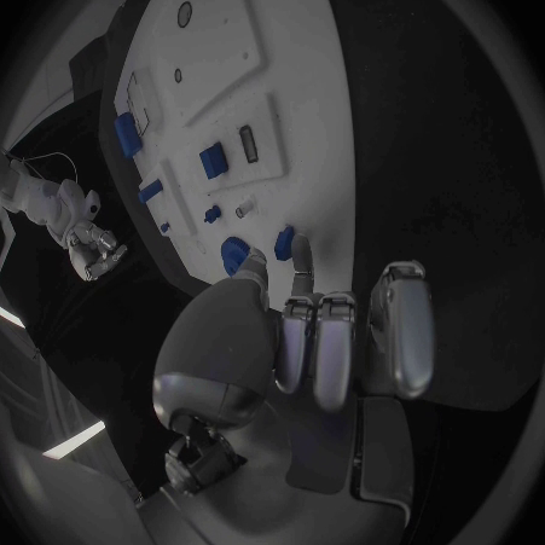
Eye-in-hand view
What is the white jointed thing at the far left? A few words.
Another robot arm and hand
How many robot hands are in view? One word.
Two
Estimate the distance from the camera to point (393,199). Measure in centimetres.
9.2 centimeters
Guess how far the small blue peg at (283,239) is from the lens. Measure in centimetres.
13.5 centimeters
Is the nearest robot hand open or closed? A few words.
Partly open
Point (312,103) to point (329,271), how far? Measure in centimetres.
11.0 centimeters
